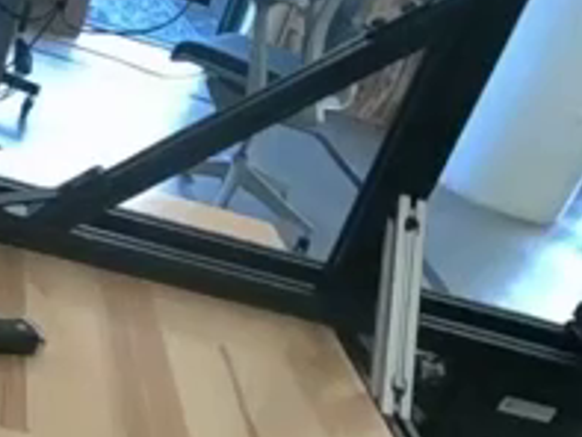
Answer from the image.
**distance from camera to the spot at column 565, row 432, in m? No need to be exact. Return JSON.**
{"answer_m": 0.79}

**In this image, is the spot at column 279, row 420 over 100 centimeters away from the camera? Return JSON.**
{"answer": false}

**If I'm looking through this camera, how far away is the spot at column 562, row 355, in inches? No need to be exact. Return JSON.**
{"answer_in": 31}

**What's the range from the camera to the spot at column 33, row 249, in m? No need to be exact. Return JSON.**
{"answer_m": 0.64}

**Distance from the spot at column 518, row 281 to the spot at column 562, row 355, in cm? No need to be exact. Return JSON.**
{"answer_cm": 299}

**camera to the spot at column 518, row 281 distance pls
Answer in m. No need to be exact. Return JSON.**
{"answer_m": 3.72}

